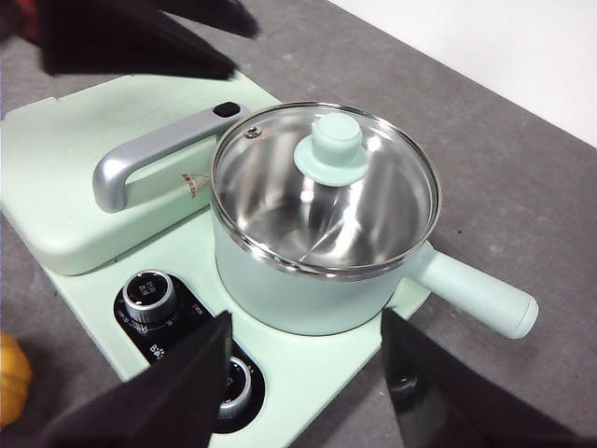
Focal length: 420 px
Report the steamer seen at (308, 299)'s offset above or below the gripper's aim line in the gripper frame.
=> 6.9 cm down
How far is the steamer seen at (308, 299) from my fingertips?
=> around 14.3 cm
